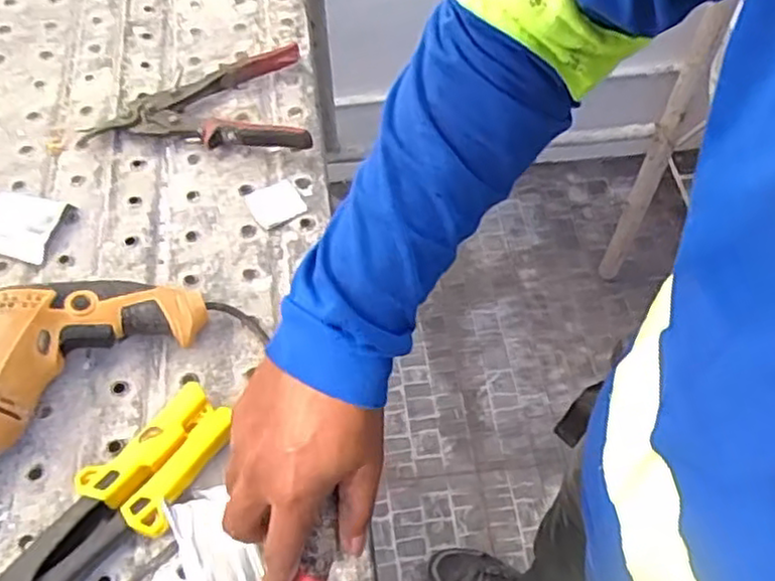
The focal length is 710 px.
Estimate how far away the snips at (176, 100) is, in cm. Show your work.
Opposite edges: (79, 140), (313, 139)
Real size ~ 23.0 cm
Size in the image = sqrt((313 - 79)**2 + (140 - 139)**2) = 234 px
Depth = focal length * real size / size in the image = 710 * 23.0 / 234 = 69.8 cm
